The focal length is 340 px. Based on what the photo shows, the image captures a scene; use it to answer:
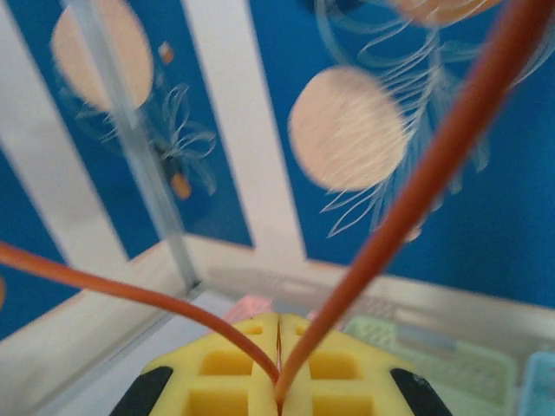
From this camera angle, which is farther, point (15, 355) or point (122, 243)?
point (122, 243)

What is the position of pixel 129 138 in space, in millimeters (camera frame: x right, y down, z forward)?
(-326, -156, 756)

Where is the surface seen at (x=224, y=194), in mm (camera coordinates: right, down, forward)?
(-104, -27, 687)

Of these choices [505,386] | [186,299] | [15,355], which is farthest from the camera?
[186,299]

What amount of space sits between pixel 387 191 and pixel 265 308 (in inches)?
12.18

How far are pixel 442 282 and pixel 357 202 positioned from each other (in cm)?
16.2

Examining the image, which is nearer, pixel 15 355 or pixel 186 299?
pixel 15 355

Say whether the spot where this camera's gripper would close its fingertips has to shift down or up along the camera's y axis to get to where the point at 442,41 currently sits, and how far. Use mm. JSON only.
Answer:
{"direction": "up", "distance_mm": 206}

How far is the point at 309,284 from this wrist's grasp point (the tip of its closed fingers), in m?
0.573

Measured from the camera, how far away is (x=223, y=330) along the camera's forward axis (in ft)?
0.247

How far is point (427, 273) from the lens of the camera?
0.483 m

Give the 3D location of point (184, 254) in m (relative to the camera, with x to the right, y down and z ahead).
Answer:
(-0.237, 0.120, 0.883)

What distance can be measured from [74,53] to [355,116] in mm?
584

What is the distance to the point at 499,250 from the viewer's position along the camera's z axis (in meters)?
0.407

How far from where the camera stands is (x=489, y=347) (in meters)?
0.474

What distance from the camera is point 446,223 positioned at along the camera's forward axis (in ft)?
1.419

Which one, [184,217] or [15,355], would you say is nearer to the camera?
[15,355]

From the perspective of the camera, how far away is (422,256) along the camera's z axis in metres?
0.475

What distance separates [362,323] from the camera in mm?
519

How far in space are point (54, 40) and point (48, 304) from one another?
51.3cm

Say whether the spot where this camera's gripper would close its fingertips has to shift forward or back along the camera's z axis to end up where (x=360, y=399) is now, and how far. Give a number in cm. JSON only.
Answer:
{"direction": "back", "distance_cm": 3.4}

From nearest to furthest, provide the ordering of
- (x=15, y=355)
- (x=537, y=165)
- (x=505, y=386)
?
(x=537, y=165)
(x=505, y=386)
(x=15, y=355)

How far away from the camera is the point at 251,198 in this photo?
642mm

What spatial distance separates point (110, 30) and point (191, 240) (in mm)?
485

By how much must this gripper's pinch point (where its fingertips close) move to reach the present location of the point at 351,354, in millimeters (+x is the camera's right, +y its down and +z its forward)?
(14, -3, -23)

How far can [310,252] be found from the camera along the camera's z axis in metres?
0.610

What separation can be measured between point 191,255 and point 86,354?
31.4 centimetres
